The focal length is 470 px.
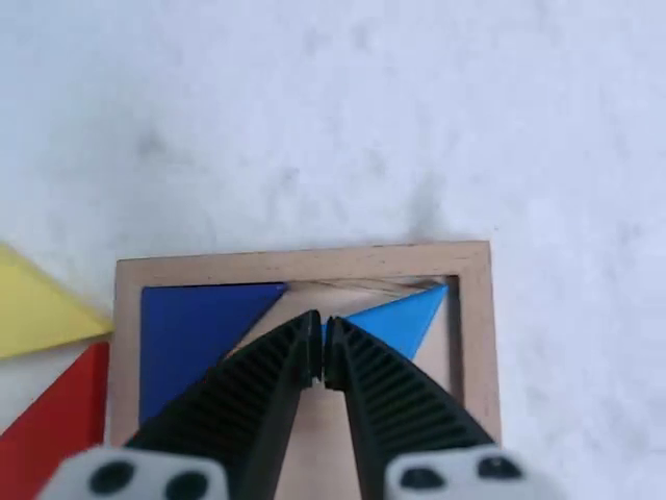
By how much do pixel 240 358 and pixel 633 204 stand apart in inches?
4.85

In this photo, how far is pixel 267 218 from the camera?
0.15 metres

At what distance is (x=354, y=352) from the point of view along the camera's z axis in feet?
0.36

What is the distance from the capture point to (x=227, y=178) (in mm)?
157

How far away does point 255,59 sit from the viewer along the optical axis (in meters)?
0.16

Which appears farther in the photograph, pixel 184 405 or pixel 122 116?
pixel 122 116

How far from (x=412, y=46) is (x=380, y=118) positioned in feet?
0.08

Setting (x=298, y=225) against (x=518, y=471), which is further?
(x=298, y=225)

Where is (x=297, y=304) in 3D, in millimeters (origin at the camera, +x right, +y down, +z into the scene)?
(-15, 18, 154)

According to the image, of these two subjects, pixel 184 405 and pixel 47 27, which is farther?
pixel 47 27

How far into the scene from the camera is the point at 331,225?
0.502 ft

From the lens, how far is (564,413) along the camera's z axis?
0.14m

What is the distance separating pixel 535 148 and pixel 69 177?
0.16 metres

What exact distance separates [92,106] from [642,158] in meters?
0.18

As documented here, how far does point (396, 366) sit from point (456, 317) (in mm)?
49

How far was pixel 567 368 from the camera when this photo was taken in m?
0.14

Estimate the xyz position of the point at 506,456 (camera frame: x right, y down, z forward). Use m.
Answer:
(0.027, 0.034, 0.078)

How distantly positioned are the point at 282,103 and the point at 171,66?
0.04 metres

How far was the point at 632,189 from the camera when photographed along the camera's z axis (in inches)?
5.63

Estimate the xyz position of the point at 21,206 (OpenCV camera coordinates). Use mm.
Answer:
(-113, -15, 166)

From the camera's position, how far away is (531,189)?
0.480 ft
